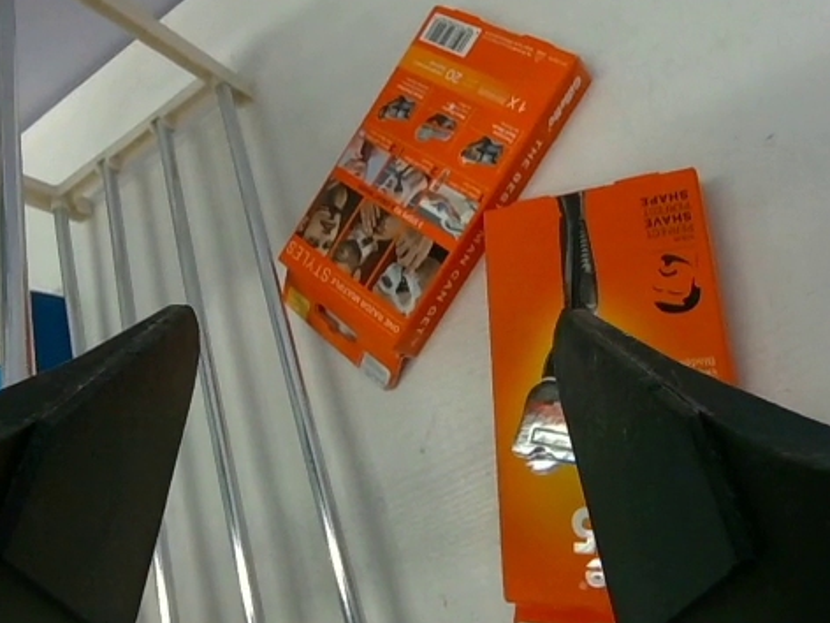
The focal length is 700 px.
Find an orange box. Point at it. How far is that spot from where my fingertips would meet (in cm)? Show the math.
Where the fingertips would meet: at (362, 312), depth: about 14.9 cm
Orange box: at (479, 95), depth: about 36.2 cm
Ahead = object depth - fingertip depth = 36.2 - 14.9 = 21.3 cm
Right of the fingertips: about 5.7 cm
Down from the fingertips: about -8.6 cm
Distance = sqrt(ahead^2 + right^2 + down^2) = sqrt(21.3^2 + 5.7^2 + (-8.6)^2) = 23.7 cm
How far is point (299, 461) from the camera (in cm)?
38.4
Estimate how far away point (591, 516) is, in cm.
12.3
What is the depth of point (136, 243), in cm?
51.0
